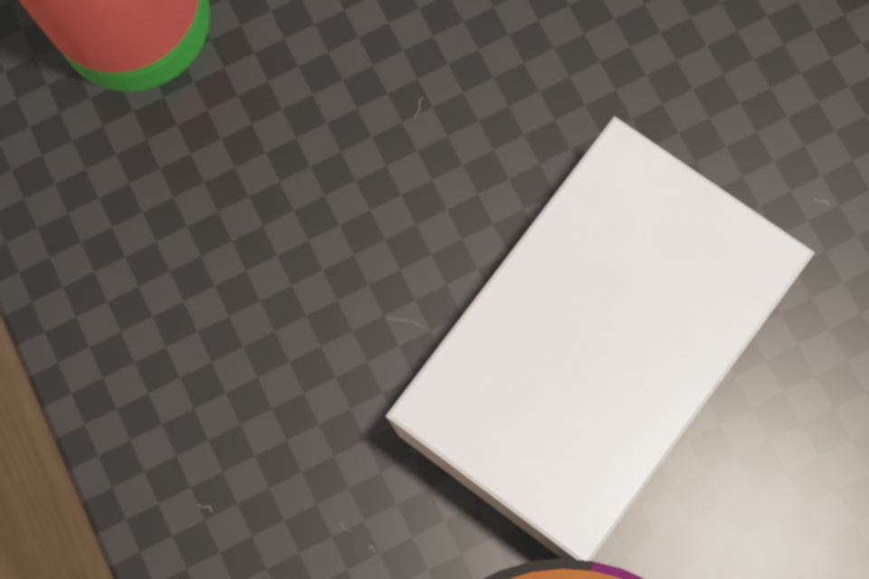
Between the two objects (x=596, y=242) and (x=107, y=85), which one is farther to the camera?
(x=107, y=85)

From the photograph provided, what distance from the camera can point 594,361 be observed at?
1.183 feet

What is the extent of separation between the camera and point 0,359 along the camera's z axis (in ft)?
3.81

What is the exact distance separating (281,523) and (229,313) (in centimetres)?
5.9

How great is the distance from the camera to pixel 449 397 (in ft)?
1.18

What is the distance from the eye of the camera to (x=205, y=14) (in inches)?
16.68

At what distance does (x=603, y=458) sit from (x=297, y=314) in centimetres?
9.9

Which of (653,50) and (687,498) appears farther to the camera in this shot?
(653,50)

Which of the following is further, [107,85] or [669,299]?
[107,85]

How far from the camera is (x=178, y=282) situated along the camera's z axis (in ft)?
1.35

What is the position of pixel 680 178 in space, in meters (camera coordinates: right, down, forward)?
(0.060, -0.027, 0.370)

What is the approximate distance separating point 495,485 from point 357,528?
2.14 inches

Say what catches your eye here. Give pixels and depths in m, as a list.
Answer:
- block (597, 342): 0.362 m

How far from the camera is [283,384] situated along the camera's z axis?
1.326 feet

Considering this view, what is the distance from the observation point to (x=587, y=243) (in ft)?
1.21

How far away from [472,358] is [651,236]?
5.3 cm

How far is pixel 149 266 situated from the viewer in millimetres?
414

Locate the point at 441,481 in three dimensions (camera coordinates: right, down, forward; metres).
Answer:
(0.002, 0.050, 0.396)
